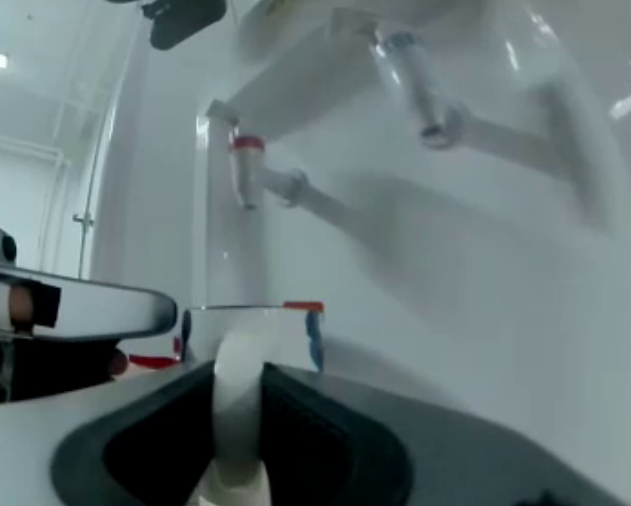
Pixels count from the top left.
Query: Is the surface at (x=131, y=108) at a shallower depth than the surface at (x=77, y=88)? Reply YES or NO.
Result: YES
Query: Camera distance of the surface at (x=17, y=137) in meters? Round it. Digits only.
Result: 2.3
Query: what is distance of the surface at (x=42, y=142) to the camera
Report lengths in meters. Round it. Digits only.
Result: 2.7
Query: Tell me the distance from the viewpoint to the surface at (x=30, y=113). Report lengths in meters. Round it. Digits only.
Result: 2.2
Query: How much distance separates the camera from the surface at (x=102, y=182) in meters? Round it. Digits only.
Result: 0.6
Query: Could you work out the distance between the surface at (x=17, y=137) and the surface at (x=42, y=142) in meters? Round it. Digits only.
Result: 0.4
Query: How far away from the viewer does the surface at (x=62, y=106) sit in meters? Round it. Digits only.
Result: 2.4
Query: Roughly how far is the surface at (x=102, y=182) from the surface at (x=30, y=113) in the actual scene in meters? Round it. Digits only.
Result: 4.2
